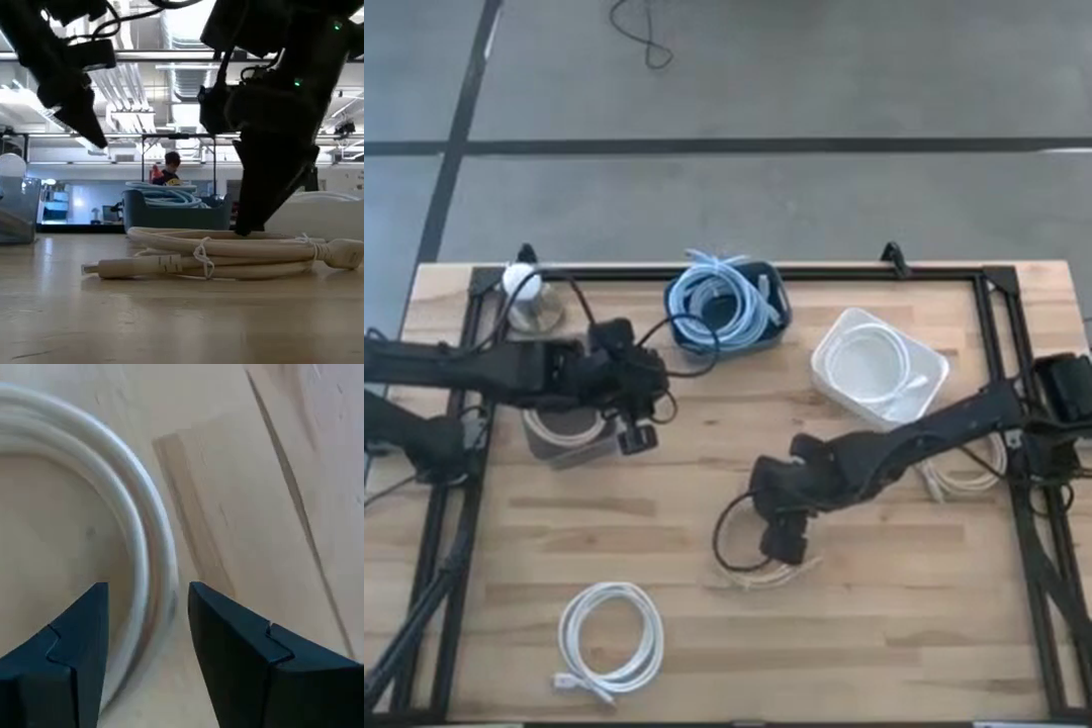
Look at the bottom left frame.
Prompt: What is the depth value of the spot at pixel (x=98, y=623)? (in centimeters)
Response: ~7.6 cm

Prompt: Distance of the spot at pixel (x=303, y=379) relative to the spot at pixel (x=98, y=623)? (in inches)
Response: ~4.8 in

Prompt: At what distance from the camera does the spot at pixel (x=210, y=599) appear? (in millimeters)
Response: ~98 mm

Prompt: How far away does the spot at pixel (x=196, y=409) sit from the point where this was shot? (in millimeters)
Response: ~132 mm

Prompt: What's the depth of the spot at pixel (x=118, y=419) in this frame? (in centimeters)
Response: ~12.9 cm

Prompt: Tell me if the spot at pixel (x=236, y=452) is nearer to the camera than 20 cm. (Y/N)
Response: Y

